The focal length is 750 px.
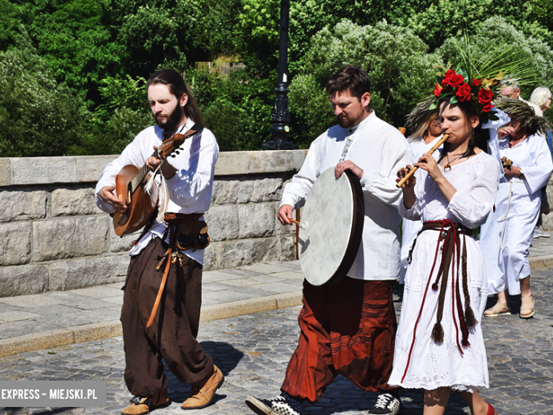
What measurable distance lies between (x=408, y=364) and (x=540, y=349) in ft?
8.38

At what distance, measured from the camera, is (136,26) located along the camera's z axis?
3782cm

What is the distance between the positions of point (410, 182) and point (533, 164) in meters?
3.81

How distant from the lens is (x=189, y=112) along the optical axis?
439 centimetres

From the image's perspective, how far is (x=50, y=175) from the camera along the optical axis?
298 inches

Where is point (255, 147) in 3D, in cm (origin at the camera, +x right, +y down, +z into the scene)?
(-89, -260, 3219)

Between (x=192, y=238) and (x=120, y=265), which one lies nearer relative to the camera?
(x=192, y=238)

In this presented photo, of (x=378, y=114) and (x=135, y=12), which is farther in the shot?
(x=135, y=12)

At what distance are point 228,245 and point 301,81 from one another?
19894mm

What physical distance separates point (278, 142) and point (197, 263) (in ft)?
23.4

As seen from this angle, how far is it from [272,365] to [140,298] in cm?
150

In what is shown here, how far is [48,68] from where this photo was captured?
32.2 metres

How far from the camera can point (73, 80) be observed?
3827 cm

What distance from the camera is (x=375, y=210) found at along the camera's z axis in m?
4.33

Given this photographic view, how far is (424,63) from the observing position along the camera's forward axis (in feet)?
88.3

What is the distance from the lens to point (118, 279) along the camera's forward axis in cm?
821

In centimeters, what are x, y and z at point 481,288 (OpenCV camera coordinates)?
(103, 41, 375)

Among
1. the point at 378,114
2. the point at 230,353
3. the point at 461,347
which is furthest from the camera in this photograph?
the point at 378,114

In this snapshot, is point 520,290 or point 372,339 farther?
point 520,290

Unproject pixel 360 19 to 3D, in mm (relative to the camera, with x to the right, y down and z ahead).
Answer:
(3630, -8142, 32327)

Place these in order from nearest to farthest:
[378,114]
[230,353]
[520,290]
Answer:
[230,353], [520,290], [378,114]

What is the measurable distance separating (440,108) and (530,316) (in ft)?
12.4

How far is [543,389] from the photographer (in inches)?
189
